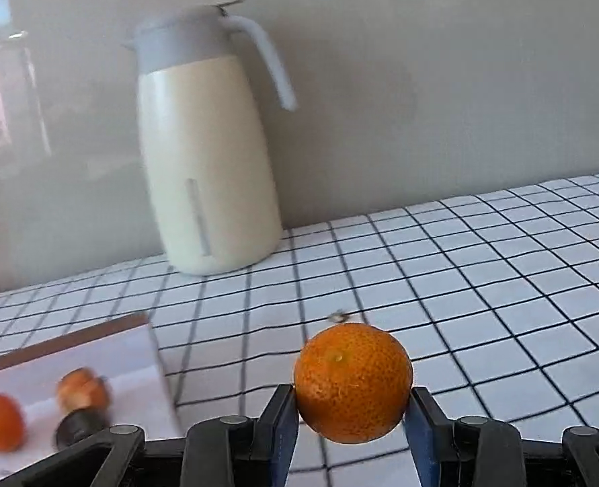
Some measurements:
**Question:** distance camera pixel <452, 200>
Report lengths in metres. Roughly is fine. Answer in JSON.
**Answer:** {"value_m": 0.61}

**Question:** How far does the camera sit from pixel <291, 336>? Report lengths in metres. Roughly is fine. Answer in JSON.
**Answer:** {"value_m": 0.38}

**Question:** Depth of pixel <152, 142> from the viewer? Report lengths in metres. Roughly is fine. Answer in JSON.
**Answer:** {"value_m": 0.49}

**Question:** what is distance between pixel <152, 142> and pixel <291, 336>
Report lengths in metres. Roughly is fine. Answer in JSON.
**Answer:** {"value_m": 0.25}

